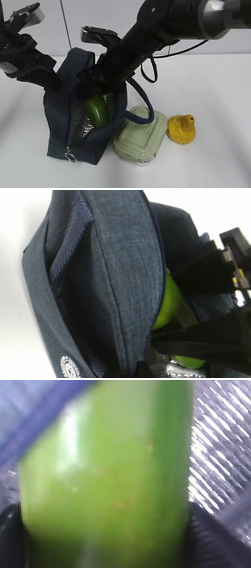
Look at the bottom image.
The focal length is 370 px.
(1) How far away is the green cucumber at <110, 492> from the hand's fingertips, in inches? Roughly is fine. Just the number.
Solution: 1
